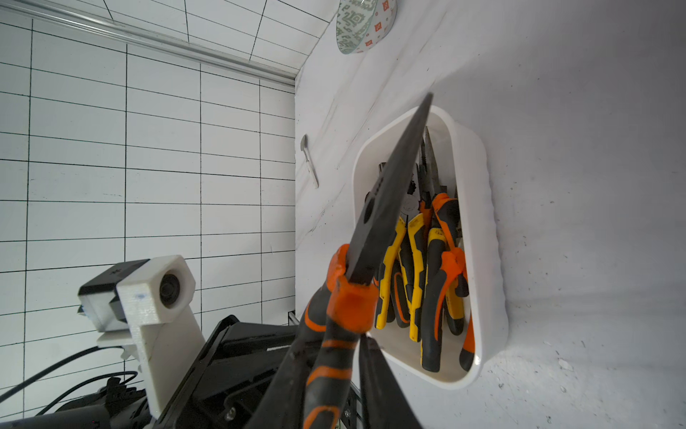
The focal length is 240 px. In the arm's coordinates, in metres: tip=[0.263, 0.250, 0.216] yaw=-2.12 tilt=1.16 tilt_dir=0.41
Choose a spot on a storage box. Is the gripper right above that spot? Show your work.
Storage box: at (489, 241)
Going straight down, the gripper lands at: (561, 297)
Gap right in the picture ≈ -0.037 m
Gap up in the picture ≈ 0.039 m
Picture right, in the arm's axes = (cos(yaw), sin(yaw)) = (cos(-2.12), sin(-2.12)) = (-0.522, -0.853)
Picture up, in the arm's axes = (-sin(yaw), cos(yaw)) = (0.853, -0.522)
Move = gap right * picture right + gap up * picture up = -0.037 * (-0.522, -0.853) + 0.039 * (0.853, -0.522) = (0.053, 0.011) m
Target = tip + move = (0.263, 0.250) + (0.053, 0.011) = (0.316, 0.261) m
Distance to move = sqrt(0.053^2 + 0.011^2) = 0.054 m
Lined up (within 0.02 m)? 0.054 >= 0.02, so no
